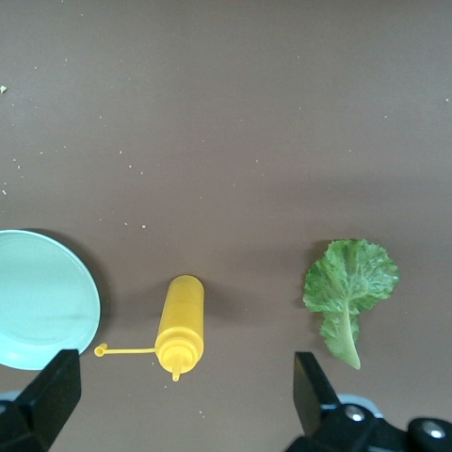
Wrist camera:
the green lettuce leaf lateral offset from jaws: 19.3 cm right
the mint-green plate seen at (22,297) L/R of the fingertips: left
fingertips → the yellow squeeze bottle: 18.6 cm
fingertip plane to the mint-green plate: 31.8 cm
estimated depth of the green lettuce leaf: 46.1 cm
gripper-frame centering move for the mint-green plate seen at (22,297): 24.4 cm left / 7.0 cm down
